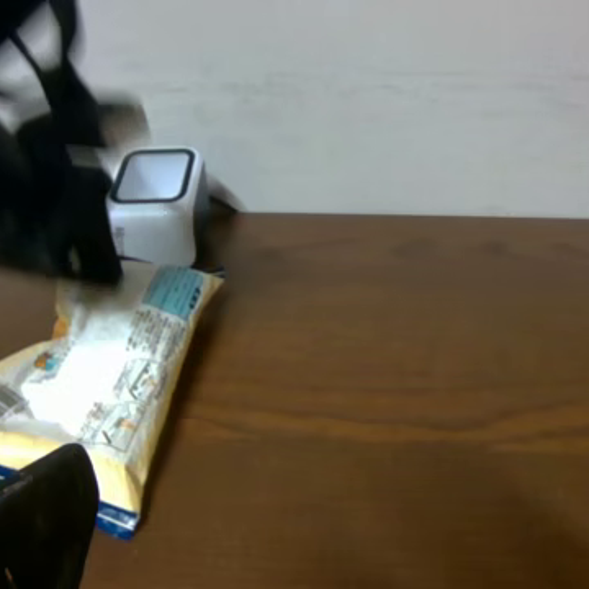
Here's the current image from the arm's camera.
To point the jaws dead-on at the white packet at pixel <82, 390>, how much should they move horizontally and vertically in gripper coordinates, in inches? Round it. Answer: Left 6 inches / down 4 inches
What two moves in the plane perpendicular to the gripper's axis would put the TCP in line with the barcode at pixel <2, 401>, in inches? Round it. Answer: Left 8 inches / down 4 inches
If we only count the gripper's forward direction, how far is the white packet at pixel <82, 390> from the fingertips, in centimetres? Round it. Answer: 18 centimetres
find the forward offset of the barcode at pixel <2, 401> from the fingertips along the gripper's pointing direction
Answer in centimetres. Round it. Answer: 17 centimetres
